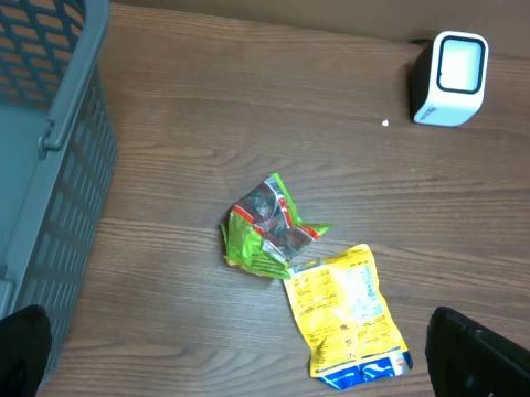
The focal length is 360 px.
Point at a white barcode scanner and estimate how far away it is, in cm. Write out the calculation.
Pixel: (448, 75)
Opposite edges: (443, 125), (453, 31)
Size in pixels = √((453 - 443)² + (125 - 31)²) = 95 px
True size ≈ 14.0 cm
Distance from the camera = focal length × true size / size in pixels = 360 × 14.0 / 95 = 53.1 cm
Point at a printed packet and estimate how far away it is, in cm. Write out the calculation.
Pixel: (348, 329)
Opposite edges: (304, 336), (387, 307)
Size in pixels = √((387 - 304)² + (336 - 307)²) = 88 px
True size ≈ 12.5 cm
Distance from the camera = focal length × true size / size in pixels = 360 × 12.5 / 88 = 51.1 cm
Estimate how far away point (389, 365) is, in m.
0.469
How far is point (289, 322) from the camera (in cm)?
49.0
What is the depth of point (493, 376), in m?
0.067
